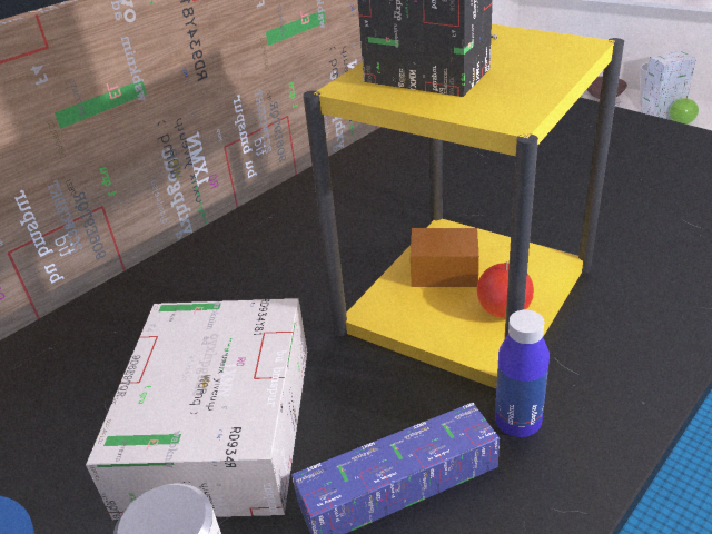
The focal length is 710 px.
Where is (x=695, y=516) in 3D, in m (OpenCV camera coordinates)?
(0.780, 0.574, 1.592)

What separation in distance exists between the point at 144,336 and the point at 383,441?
0.855 feet

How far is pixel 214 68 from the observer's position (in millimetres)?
1084

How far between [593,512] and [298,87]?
0.868 m

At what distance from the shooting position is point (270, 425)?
604 mm

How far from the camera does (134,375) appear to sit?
2.188 feet

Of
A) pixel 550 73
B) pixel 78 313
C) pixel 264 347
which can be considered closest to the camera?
pixel 550 73

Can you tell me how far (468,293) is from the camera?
2.679ft

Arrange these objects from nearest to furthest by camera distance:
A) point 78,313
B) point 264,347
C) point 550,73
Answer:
point 550,73, point 264,347, point 78,313

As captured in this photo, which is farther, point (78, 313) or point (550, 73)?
point (78, 313)

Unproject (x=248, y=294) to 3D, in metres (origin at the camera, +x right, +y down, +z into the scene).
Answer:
(-0.131, 0.033, 0.876)

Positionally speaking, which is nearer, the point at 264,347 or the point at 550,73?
the point at 550,73

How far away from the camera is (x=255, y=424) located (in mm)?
607

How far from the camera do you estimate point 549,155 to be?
1098mm

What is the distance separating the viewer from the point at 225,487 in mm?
601

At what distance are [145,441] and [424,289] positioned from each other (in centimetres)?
36.0

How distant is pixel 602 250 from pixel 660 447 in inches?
12.28

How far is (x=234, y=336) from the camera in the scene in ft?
2.292

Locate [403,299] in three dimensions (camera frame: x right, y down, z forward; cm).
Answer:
(5.5, 3.8, 81.7)

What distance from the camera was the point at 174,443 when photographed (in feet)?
1.962

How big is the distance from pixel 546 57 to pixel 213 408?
1.469 ft

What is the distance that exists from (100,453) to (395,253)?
45.0 cm

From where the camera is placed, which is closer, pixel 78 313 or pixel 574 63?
pixel 574 63
